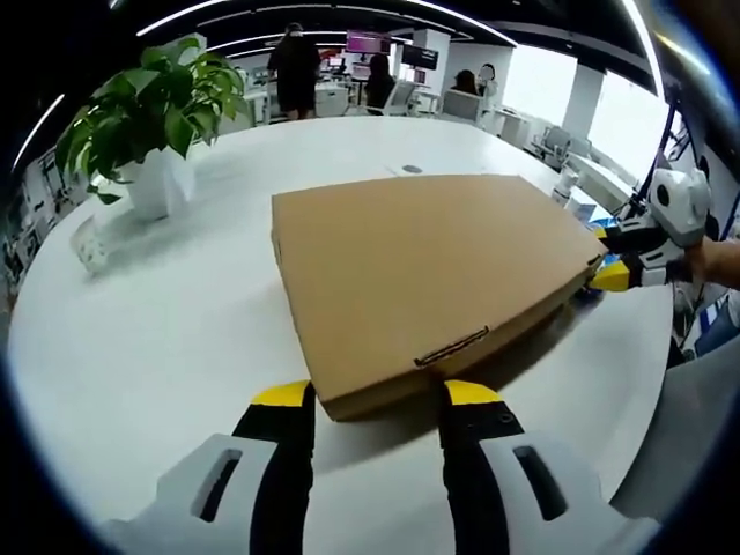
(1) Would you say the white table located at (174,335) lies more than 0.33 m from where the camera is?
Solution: no
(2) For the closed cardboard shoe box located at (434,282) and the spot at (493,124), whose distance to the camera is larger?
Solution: the spot at (493,124)
